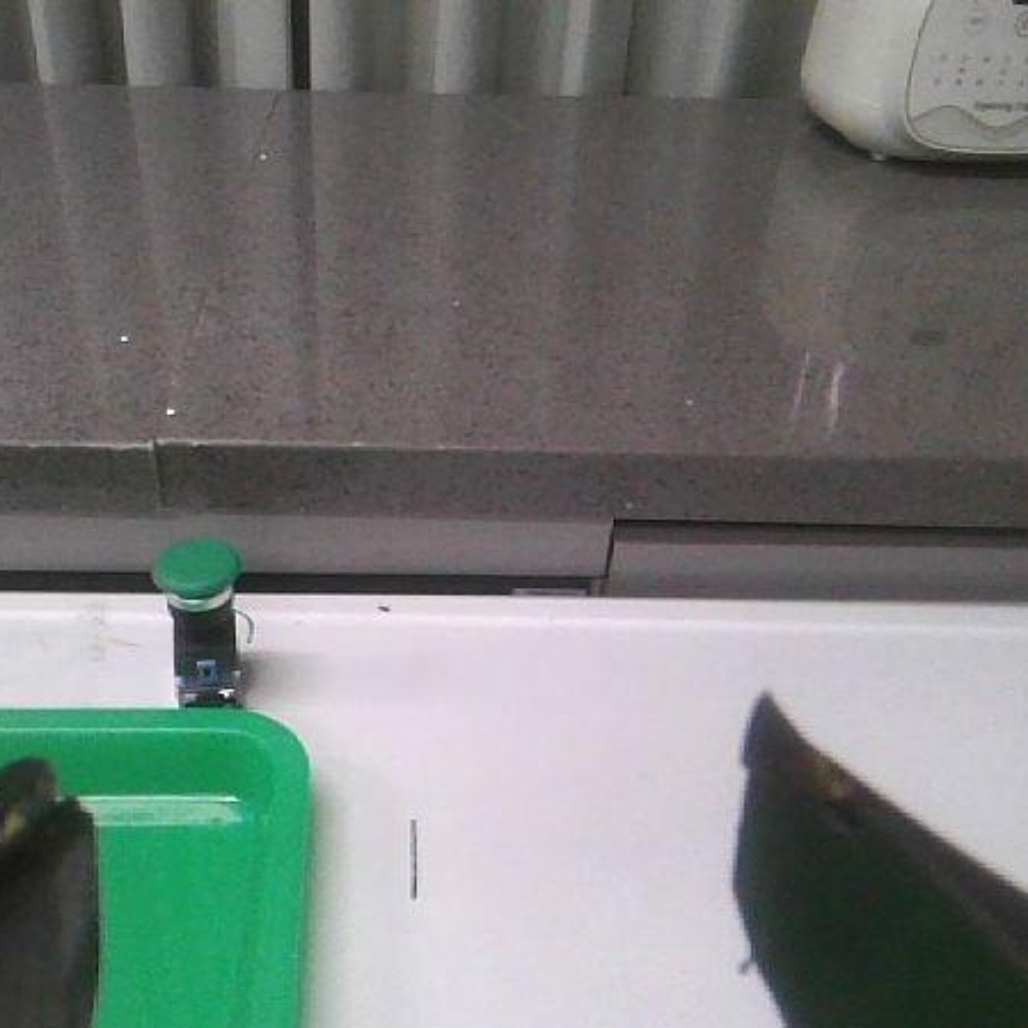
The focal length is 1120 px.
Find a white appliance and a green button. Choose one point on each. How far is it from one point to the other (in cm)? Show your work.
White appliance: at (912, 78), depth ≈ 83.0 cm
Green button: at (195, 566), depth ≈ 49.1 cm
Difference across the image ≈ 58.0 cm
Depth difference = 83.0 - 49.1 = 33.9 cm
Straight-line distance = sqrt(difference across the image^2 + depth difference^2) = sqrt(58.0^2 + 33.9^2) = 67.2 cm
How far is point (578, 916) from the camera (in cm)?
43.5
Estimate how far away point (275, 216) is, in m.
0.792
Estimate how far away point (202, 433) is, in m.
0.546
